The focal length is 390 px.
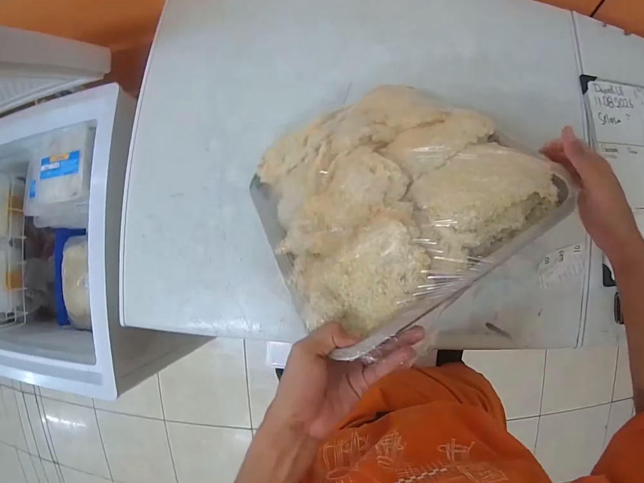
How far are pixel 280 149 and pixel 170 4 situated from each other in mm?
442

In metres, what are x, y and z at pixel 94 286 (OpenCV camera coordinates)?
(-0.463, 0.084, 0.695)

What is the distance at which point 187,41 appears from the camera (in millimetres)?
634

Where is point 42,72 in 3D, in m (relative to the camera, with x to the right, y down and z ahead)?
(-0.523, -0.313, 0.534)

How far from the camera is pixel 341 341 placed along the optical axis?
311mm

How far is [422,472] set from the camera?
0.995 feet

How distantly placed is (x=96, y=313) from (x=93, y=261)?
0.104 meters

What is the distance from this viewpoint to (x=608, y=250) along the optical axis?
0.310 meters

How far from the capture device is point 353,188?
399 mm

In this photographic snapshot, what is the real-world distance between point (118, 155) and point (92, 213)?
128 mm

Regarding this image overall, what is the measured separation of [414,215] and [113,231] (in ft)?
1.968

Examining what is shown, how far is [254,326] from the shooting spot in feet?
2.012

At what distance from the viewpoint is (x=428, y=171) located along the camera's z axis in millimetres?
375

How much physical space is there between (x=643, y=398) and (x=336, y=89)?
2.046 ft

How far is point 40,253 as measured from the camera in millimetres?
1116

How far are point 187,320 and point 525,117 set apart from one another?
2.199 ft

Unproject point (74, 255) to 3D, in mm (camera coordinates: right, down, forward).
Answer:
(-746, 30, 1005)

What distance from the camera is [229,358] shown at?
1408mm
